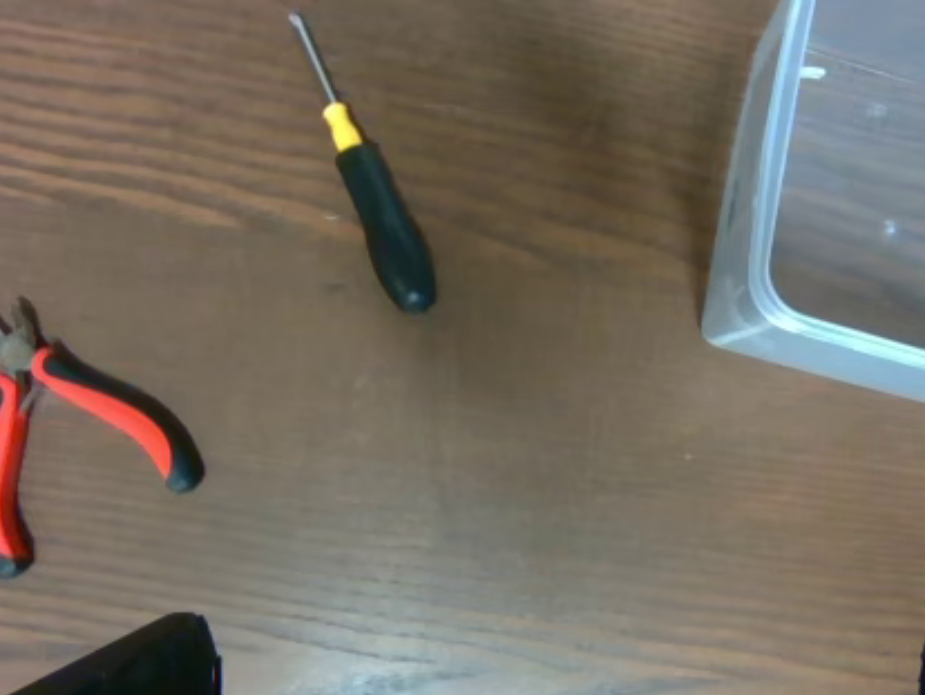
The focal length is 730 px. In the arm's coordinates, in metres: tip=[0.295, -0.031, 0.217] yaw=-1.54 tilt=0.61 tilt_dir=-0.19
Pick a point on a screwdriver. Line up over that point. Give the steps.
Screwdriver: at (396, 244)
Spot straight below the gripper: (491, 550)
Offset right in the image ≈ -0.044 m
Offset up in the image ≈ 0.130 m
Image right, in the arm's axes = (cos(yaw), sin(yaw)) = (cos(-1.54), sin(-1.54)) = (0.031, -1.000)
Image up, in the arm's axes = (-sin(yaw), cos(yaw)) = (1.000, 0.031)
Move = offset right × image right + offset up × image up = -0.044 × (0.031, -1.000) + 0.130 × (1.000, 0.031) = (0.129, 0.048) m
Target = tip + move = (0.295, -0.031) + (0.129, 0.048) = (0.424, 0.017) m
Length of the move = √(0.129² + 0.048²) = 0.138 m
Lined up before the move (within 0.02 m)? 0.138 ≥ 0.02, so no
